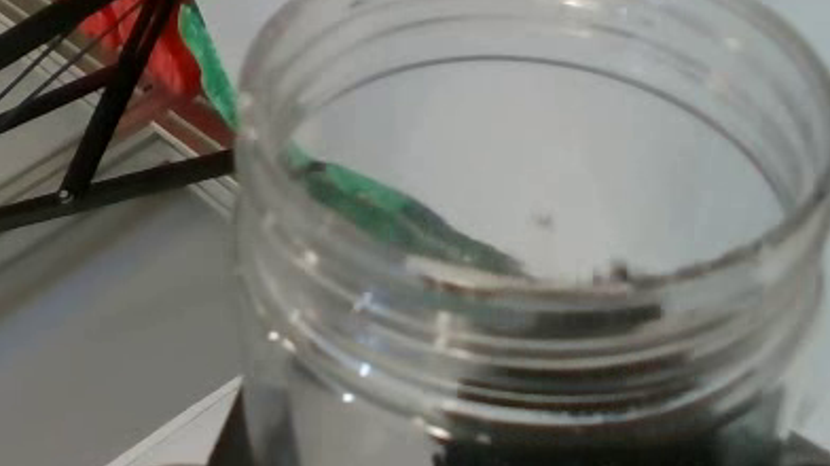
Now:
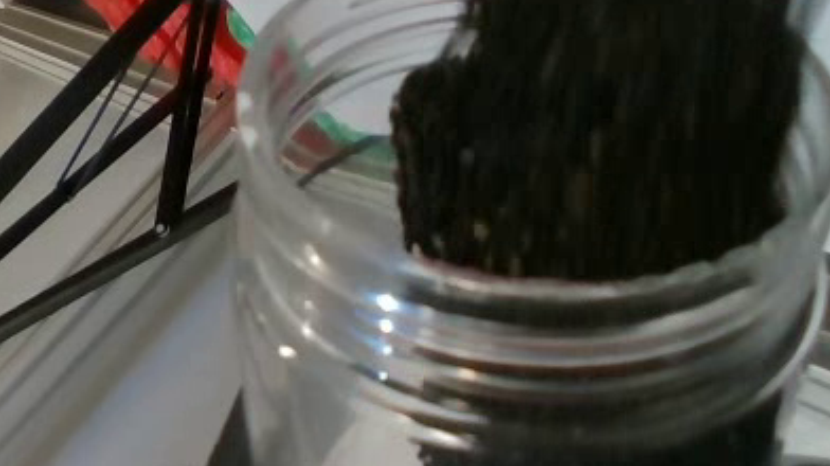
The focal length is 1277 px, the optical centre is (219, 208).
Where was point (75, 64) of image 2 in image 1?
[9, 18]
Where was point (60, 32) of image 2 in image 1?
out of view
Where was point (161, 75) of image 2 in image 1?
[96, 52]
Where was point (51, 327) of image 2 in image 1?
out of view
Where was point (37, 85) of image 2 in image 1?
out of view
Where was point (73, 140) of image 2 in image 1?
out of view
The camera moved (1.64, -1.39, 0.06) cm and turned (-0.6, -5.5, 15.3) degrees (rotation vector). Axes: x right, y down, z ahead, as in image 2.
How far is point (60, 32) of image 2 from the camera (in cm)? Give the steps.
Same point in image 1: out of view, so can't triangulate
Depth by eye ≈ 148.2 cm
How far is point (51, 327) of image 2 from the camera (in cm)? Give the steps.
Same point in image 1: out of view, so can't triangulate
Depth by eye ≈ 104.6 cm
